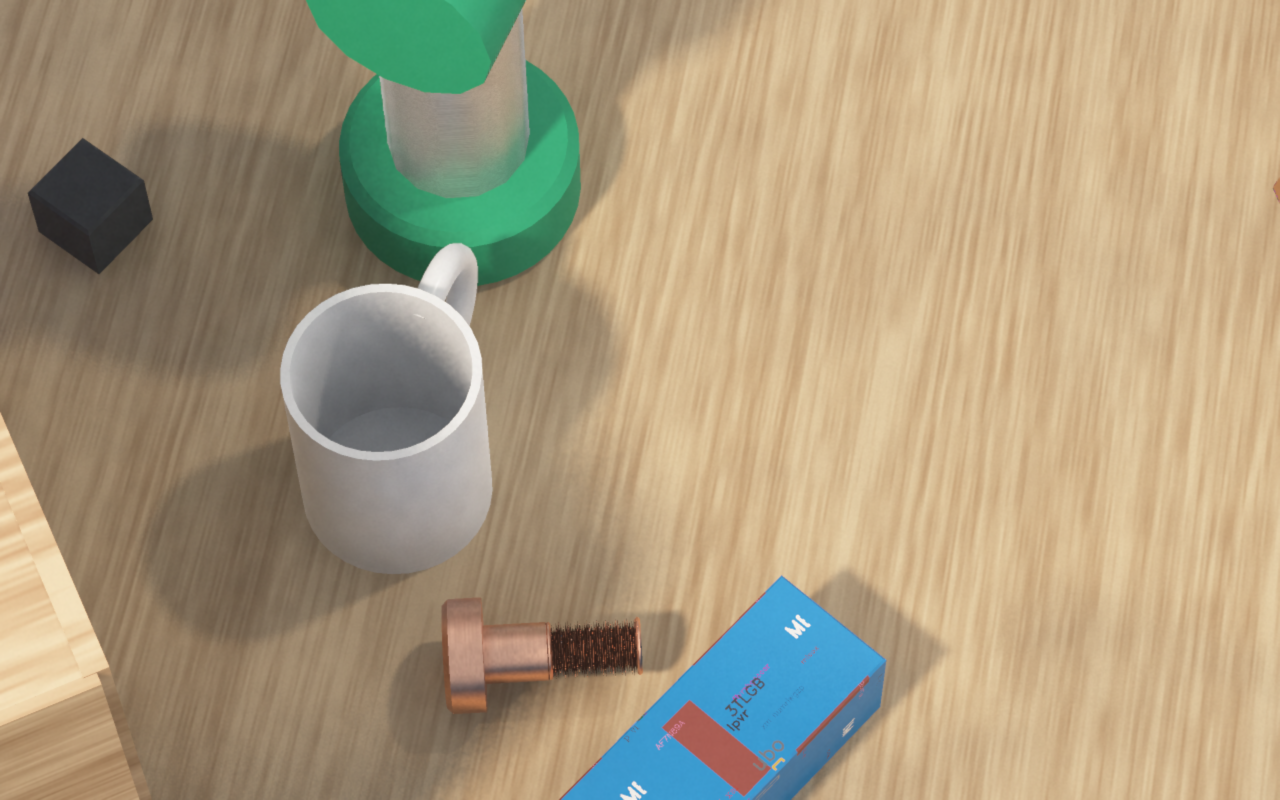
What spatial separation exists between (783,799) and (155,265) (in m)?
0.30

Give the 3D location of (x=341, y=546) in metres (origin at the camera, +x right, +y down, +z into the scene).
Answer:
(-0.101, 0.049, 1.231)

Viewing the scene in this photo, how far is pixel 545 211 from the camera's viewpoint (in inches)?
49.99

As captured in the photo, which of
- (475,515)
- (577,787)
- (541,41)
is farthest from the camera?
(541,41)

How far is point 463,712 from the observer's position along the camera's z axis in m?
1.20

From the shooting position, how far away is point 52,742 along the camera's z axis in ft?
3.11

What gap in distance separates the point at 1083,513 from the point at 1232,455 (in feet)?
0.19

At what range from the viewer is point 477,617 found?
1.19 metres

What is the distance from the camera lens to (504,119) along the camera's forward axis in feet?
4.06

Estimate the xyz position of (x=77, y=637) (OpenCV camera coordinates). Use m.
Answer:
(-0.145, 0.061, 0.938)

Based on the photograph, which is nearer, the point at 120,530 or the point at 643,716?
the point at 643,716

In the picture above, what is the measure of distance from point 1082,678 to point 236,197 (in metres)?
0.35

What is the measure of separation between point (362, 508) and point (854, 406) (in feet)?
0.60

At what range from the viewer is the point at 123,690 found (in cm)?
121.8

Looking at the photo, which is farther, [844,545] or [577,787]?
[844,545]

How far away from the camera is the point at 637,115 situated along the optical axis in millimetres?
1326

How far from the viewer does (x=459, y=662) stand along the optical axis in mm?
1184
